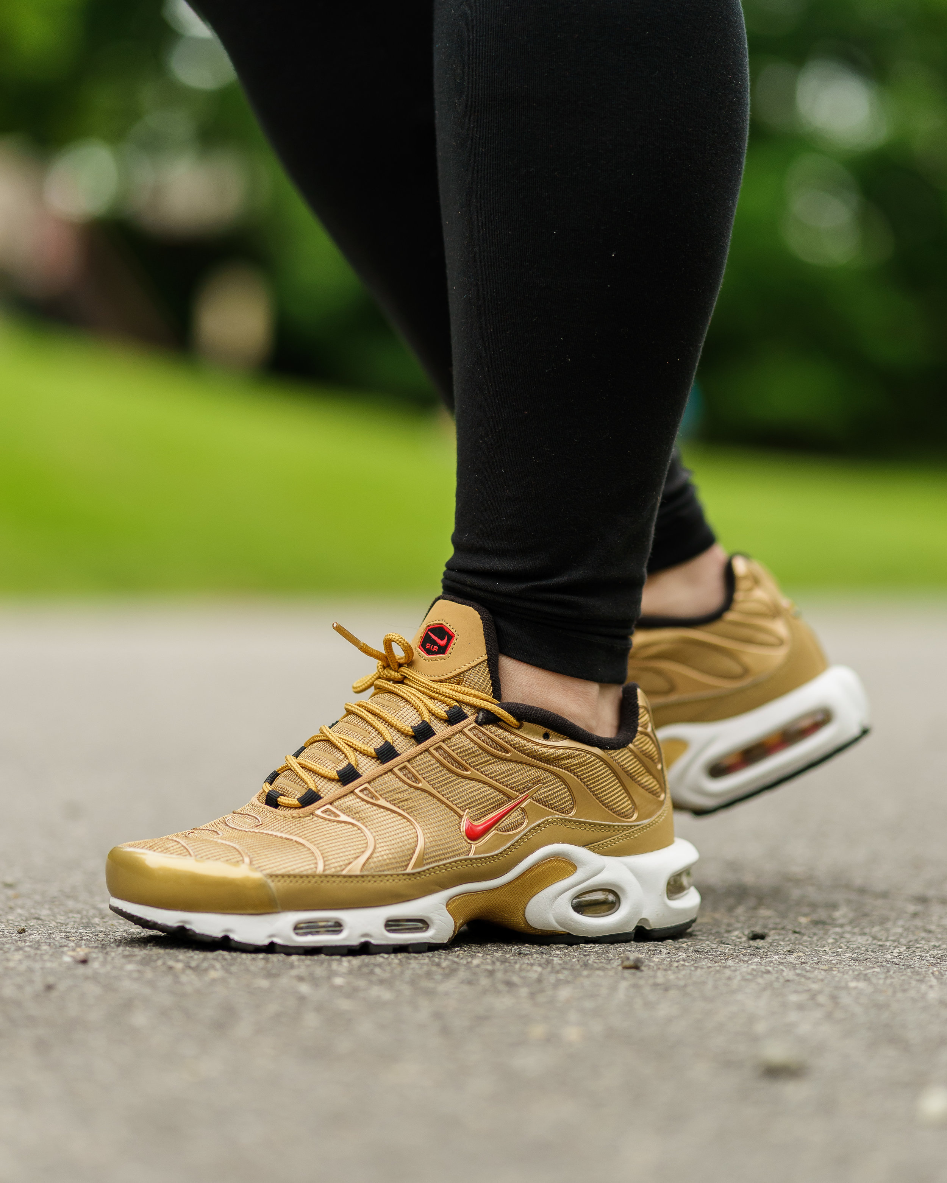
Prompt: need distance the white midsole at (433,909) to the gold toe cap at (186,882)
In cm, please. No need to be exact.
Response: 12 centimetres

Prompt: For this image, is the gold sneaker at (428,819) less than 200 centimetres away from the camera? (yes/no)
Response: yes

Prompt: how about the gold toe cap at (186,882), is it farther than 220 centimetres from the camera
(yes/no)
Response: no

Prompt: Not the pixel distance, the real one: how far is pixel (821,743) from the black rubber outsole at (407,946)? In cm, please. No need to be exact.
Response: 36 centimetres

Prompt: Please report the distance between the lens and the black legging cuff at (554,640). In cm, please. No need to be exact.
Response: 98 centimetres

Prompt: Pick the nearer of the white midsole at (433,909) and pixel (416,328).
Response: the white midsole at (433,909)

Prompt: Of pixel (656,603) and the black rubber outsole at (407,946), which one is farther from the camera?
Response: pixel (656,603)

Prompt: which is deeper pixel (565,746) or pixel (821,743)
Response: pixel (821,743)

